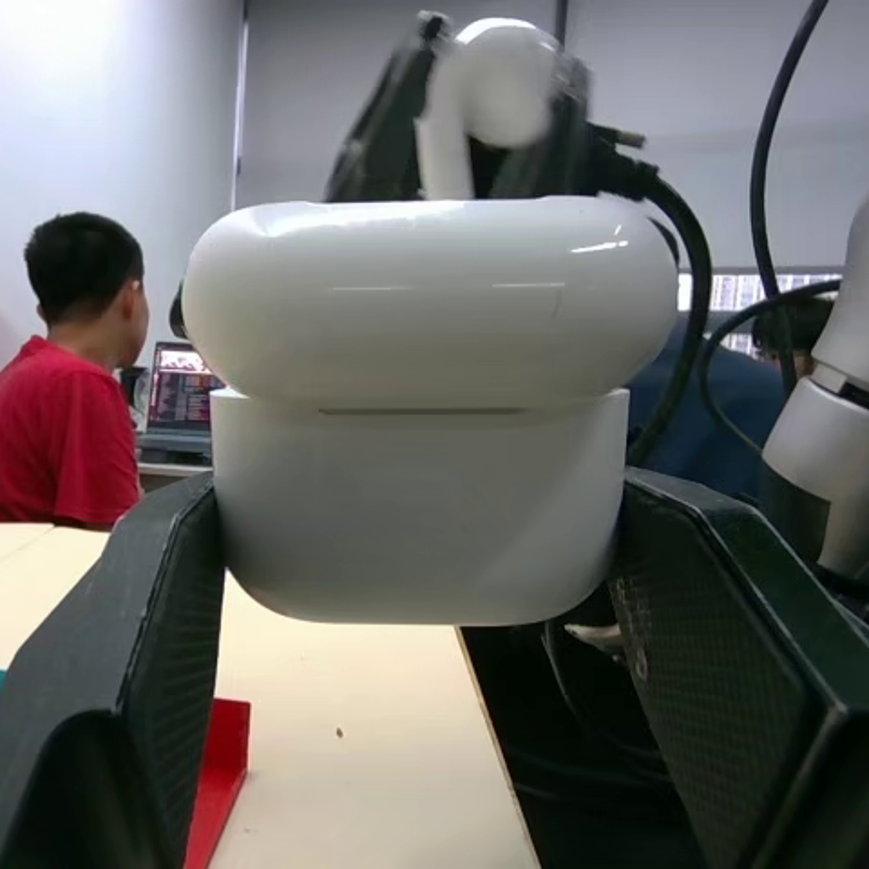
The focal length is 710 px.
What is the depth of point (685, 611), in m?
0.074
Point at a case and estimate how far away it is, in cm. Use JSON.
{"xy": [426, 437], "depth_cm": 8.4}
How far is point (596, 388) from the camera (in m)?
0.079
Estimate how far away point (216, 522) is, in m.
0.092
